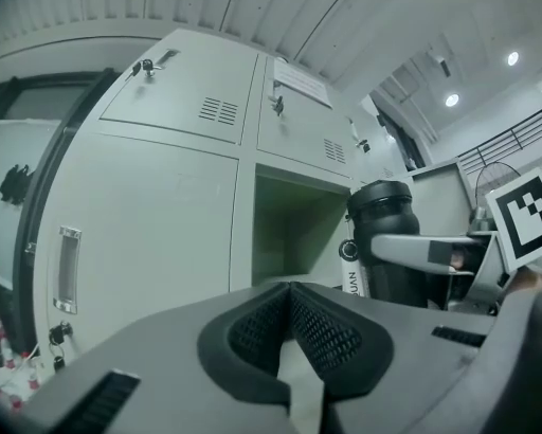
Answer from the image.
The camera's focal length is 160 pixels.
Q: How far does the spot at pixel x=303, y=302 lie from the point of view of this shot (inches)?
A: 3.7 in.
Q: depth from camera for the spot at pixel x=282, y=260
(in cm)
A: 68.8 cm.
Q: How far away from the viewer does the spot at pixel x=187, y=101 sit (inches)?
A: 9.8 in.
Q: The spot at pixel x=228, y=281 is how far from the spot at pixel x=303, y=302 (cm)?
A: 14.4 cm.
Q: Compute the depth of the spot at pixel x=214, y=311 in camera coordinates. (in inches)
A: 2.8 in.
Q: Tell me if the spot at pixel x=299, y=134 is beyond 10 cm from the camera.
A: Yes.
